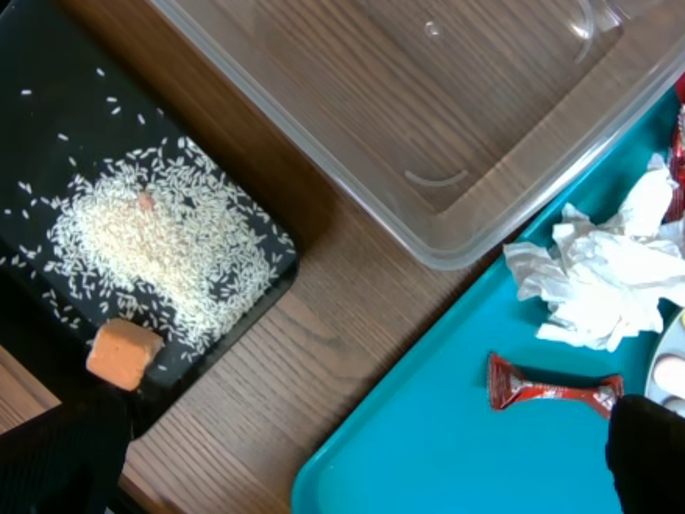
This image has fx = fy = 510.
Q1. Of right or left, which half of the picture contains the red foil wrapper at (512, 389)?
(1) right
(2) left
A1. 1

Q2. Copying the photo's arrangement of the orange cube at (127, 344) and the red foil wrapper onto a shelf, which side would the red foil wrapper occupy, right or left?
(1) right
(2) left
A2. 1

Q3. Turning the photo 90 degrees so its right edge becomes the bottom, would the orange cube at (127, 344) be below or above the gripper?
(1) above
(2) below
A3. 1

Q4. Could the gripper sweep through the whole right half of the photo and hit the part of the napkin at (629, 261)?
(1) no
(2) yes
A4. 2

